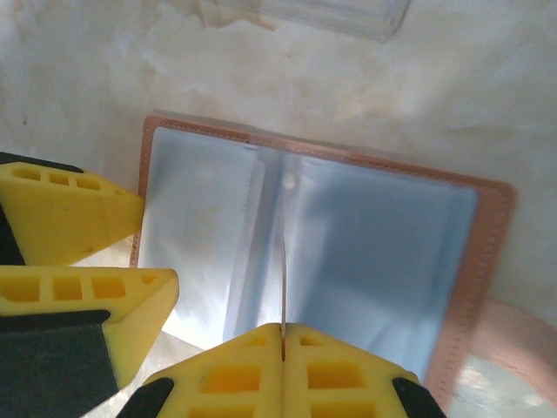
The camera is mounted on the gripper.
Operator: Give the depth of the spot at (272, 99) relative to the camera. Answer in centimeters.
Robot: About 14.5 cm
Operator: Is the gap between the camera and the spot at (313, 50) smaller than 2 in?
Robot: Nope
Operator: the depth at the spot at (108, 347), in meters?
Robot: About 0.102 m
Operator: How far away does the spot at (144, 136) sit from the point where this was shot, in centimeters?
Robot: About 17.4 cm
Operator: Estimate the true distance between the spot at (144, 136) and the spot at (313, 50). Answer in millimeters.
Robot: About 94 mm
